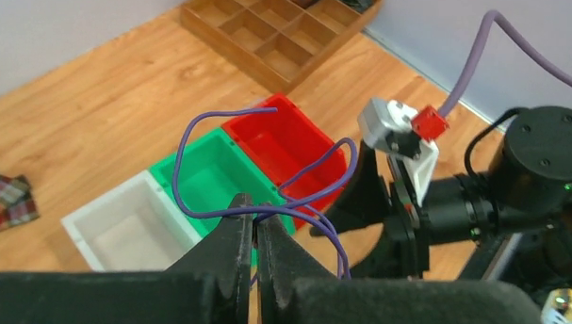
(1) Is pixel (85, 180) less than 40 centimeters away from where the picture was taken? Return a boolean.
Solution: False
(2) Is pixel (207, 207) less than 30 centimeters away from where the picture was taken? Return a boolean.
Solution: False
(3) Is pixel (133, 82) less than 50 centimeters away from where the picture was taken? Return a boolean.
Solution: False
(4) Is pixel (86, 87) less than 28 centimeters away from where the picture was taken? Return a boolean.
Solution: False
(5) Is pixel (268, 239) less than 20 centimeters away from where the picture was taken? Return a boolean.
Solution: True
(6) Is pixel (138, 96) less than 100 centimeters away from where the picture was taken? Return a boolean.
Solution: True
